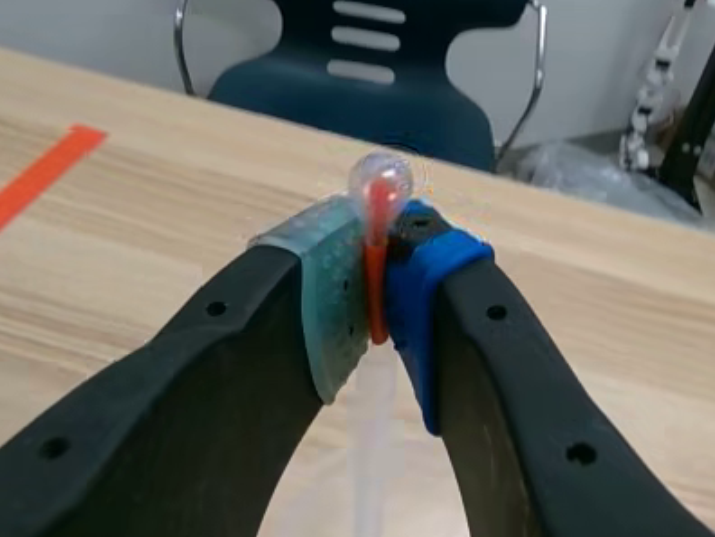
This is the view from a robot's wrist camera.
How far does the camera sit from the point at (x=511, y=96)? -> 1.525m.
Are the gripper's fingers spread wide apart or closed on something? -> Closed on something
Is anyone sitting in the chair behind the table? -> No, the chair is empty.
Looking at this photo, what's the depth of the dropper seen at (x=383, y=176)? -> 0.119m.
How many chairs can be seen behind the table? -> One chair
